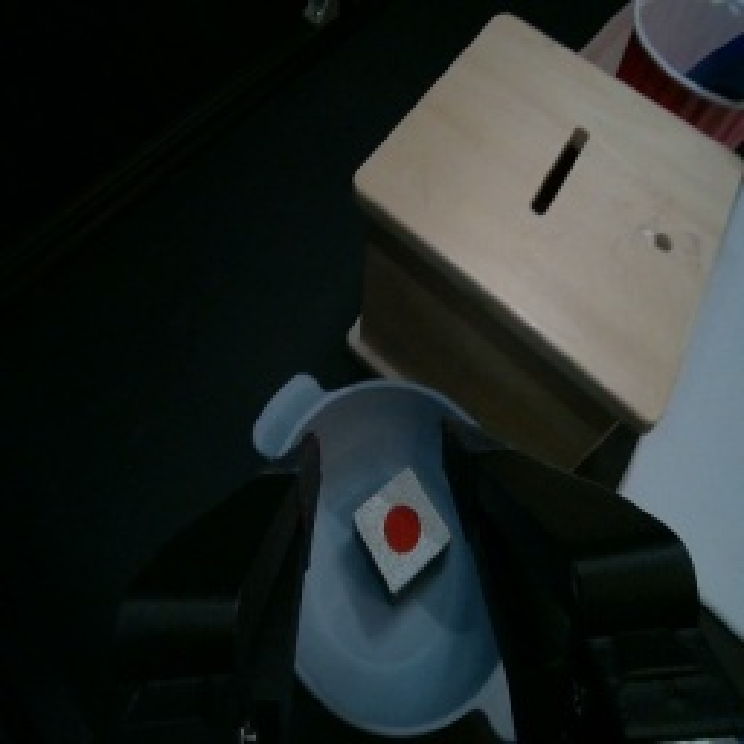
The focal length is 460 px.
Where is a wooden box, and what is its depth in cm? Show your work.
Pixel: (544, 242)
Endpoints: (374, 154), (690, 327)
Span in the image = √((690 − 374)² + (327 − 154)²) = 360 px
Real span ≈ 14.6 cm
Depth = focal length × real span ÷ span in the image = 460 × 14.6 ÷ 360 = 18.7 cm
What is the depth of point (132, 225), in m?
0.319
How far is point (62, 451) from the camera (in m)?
0.260
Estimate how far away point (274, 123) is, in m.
0.362
